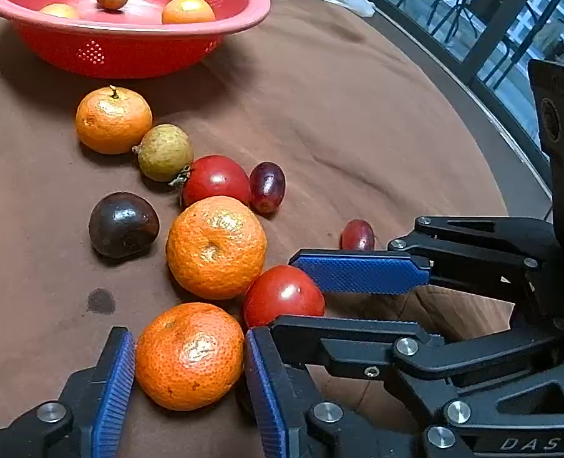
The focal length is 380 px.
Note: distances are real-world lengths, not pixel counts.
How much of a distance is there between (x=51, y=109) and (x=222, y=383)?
17.7cm

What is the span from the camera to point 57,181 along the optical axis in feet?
0.539

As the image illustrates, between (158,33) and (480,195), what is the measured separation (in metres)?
0.300

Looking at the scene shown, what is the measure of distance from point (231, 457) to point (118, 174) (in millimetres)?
143

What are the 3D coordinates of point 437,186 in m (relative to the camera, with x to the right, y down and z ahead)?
(0.129, -0.035, 0.299)

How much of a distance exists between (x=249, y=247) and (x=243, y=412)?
6.7 centimetres

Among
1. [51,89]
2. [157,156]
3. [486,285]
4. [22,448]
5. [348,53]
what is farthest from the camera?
[348,53]

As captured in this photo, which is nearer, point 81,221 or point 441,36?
point 81,221

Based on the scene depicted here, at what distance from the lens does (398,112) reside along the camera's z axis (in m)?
0.343

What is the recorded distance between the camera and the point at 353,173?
0.849ft

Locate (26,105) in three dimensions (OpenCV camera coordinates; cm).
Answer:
(-14.3, -7.5, 18.0)

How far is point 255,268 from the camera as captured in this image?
151 millimetres

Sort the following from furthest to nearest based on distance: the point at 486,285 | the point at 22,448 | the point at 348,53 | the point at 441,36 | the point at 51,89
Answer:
the point at 441,36 → the point at 348,53 → the point at 51,89 → the point at 486,285 → the point at 22,448

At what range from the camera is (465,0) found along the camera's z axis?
2.233 metres

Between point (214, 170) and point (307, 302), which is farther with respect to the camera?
point (214, 170)

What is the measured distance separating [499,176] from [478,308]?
168.8 cm

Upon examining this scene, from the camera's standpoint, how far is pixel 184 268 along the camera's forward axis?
14.4cm

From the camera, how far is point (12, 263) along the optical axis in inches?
5.25

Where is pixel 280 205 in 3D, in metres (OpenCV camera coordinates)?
(-0.001, -0.013, 0.213)

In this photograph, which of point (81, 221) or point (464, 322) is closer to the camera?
point (81, 221)

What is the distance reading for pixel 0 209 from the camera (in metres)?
0.143

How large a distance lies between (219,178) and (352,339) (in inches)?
3.76

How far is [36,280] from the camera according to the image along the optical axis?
135 millimetres
